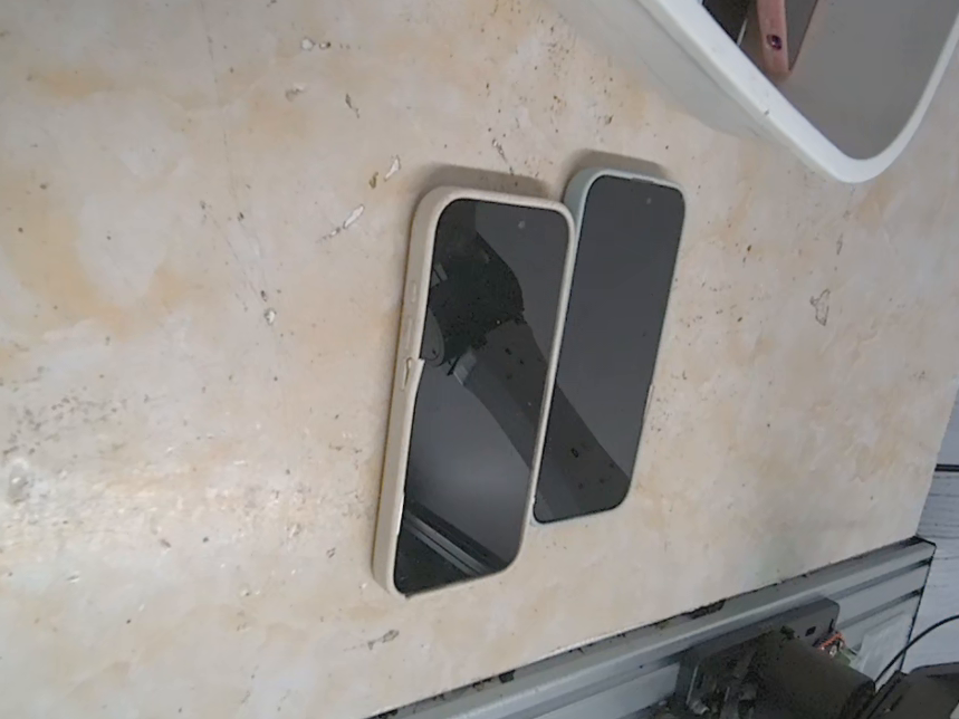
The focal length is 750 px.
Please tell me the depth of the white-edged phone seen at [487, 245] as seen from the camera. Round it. 0.27 metres.
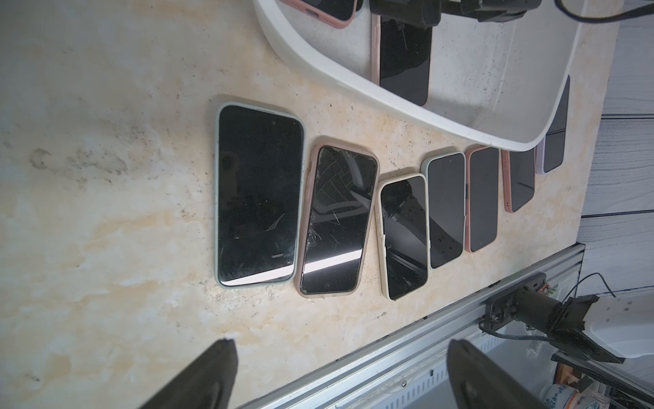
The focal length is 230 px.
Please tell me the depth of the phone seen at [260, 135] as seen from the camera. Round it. 0.20 metres.
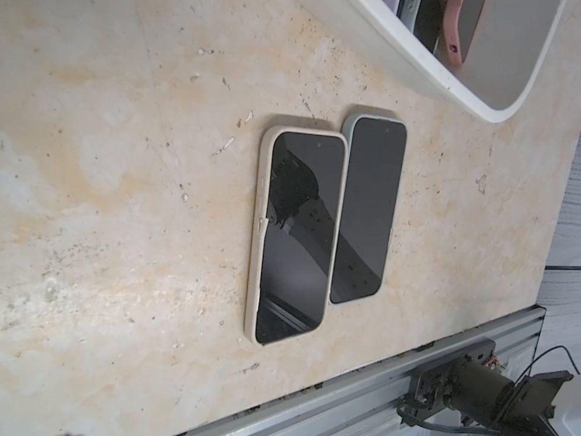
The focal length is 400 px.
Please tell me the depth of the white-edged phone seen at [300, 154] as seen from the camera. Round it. 0.27 metres.
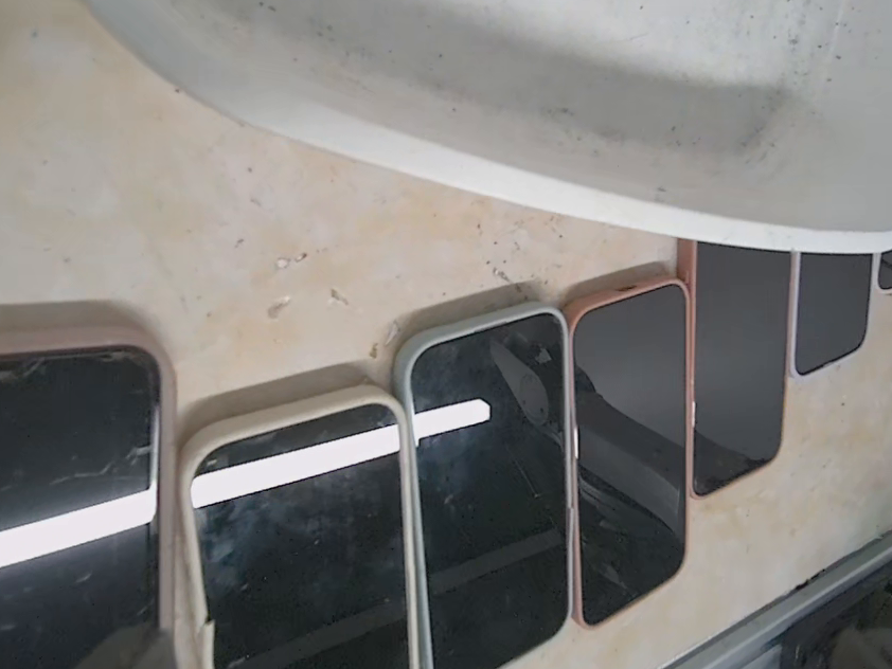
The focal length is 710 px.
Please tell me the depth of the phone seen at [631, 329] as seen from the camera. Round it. 0.31 metres.
